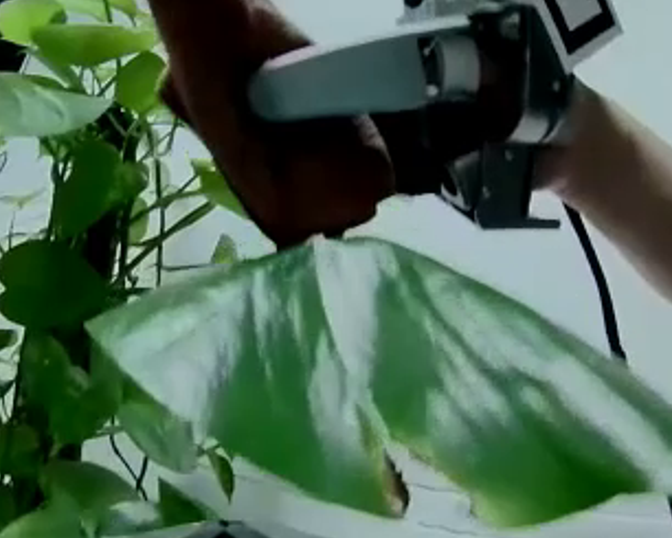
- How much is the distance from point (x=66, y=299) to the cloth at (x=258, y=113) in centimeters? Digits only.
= 25
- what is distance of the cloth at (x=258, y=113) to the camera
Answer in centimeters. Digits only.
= 14
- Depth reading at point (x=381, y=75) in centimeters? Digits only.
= 14
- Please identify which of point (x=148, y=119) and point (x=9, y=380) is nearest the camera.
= point (x=9, y=380)
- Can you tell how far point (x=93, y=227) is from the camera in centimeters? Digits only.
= 32
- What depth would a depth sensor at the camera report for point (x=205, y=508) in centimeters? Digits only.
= 28
